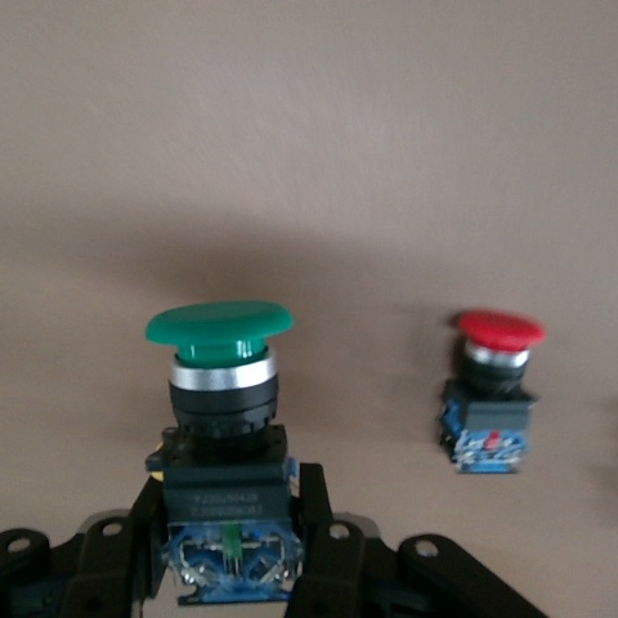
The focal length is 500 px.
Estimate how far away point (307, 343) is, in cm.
26.0
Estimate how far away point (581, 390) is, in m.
0.264
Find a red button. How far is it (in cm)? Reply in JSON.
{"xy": [498, 331], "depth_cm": 23.3}
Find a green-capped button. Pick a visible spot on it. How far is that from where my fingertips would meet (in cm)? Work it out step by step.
Where the fingertips would meet: pixel (242, 492), depth ~ 16.4 cm
Green-capped button: pixel (224, 334), depth ~ 12.8 cm
Forward = object depth - fingertip depth = 12.8 - 16.4 = -3.6 cm
Right of the fingertips ~ -0.2 cm
Down from the fingertips ~ -5.4 cm
Straight-line distance = sqrt(forward**2 + right**2 + down**2) = sqrt((-3.6)**2 + (-0.2)**2 + (-5.4)**2) = 6.5 cm
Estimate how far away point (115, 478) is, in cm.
27.9
